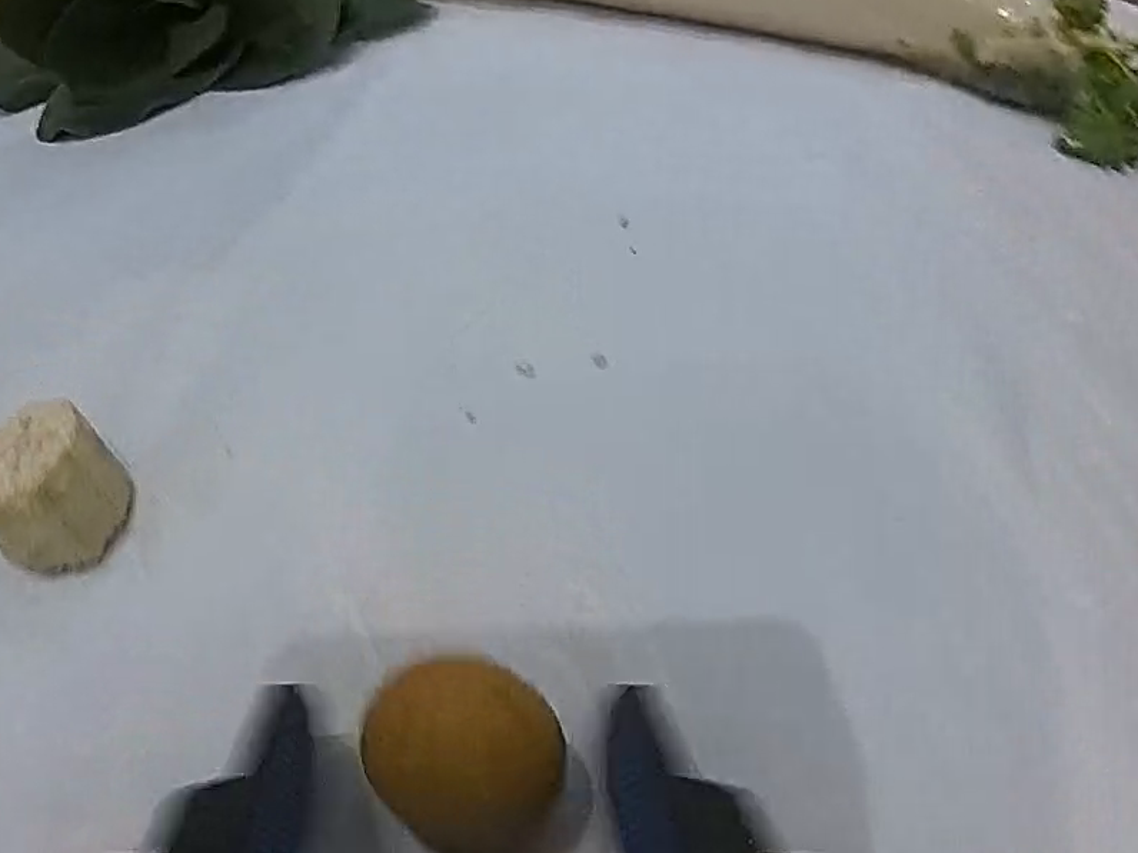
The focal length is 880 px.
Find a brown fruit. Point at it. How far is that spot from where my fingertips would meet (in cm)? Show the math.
Where the fingertips would meet: pixel (450, 734), depth: about 12.9 cm
Brown fruit: pixel (463, 749), depth: about 10.7 cm
Ahead = object depth - fingertip depth = 10.7 - 12.9 = -2.2 cm
Right of the fingertips: about 0.1 cm
Down from the fingertips: about -0.4 cm
Total distance = sqrt(ahead^2 + right^2 + down^2) = sqrt((-2.2)^2 + 0.1^2 + (-0.4)^2) = 2.2 cm
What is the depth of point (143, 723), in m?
0.137
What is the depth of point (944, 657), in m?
0.128
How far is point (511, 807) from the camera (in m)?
0.107
